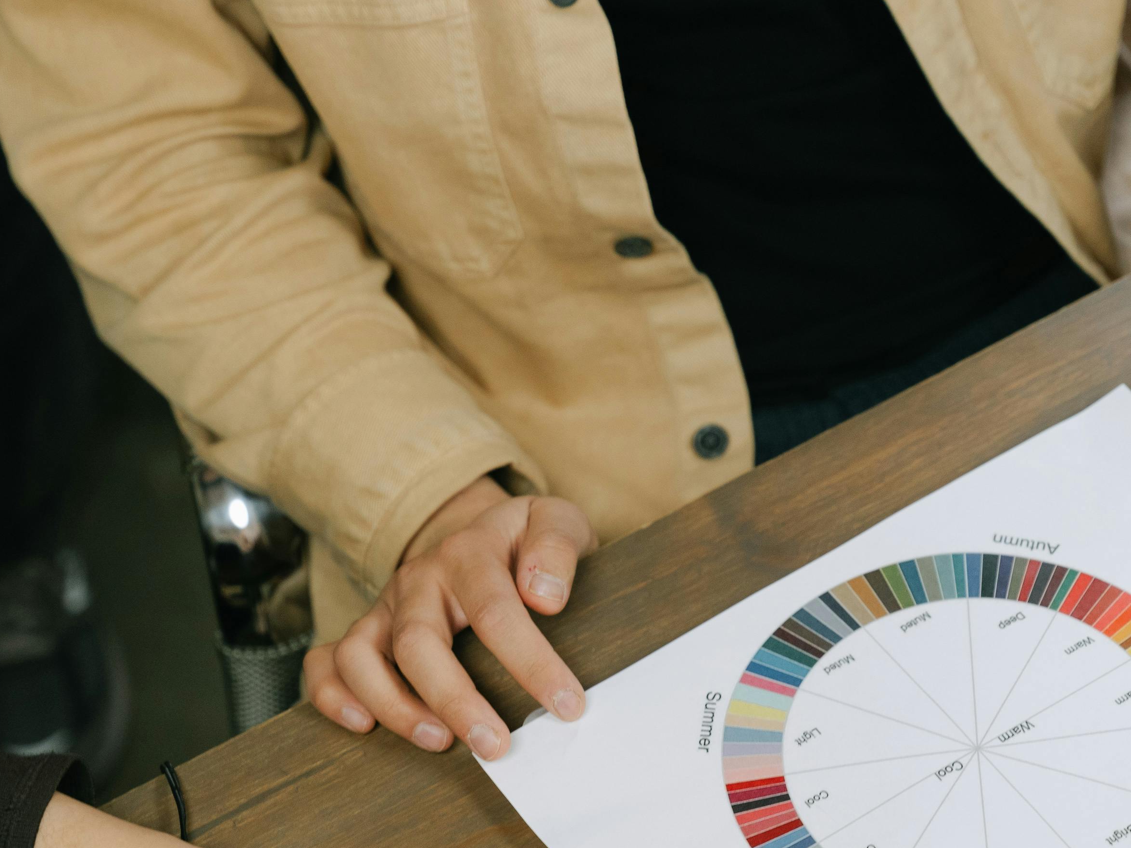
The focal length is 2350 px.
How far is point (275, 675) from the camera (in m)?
1.095
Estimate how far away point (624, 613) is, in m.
0.858
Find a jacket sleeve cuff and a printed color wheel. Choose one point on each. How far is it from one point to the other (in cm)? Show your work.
Jacket sleeve cuff: pixel (386, 457), depth ≈ 98.0 cm
Printed color wheel: pixel (981, 757), depth ≈ 77.4 cm
Difference in the image plane ≈ 24.4 cm
Depth difference = 98.0 - 77.4 = 20.6 cm
Straight-line distance = √(difference in the image plane² + depth difference²) = √(24.4² + 20.6²) = 31.9 cm
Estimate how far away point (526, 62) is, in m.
1.010
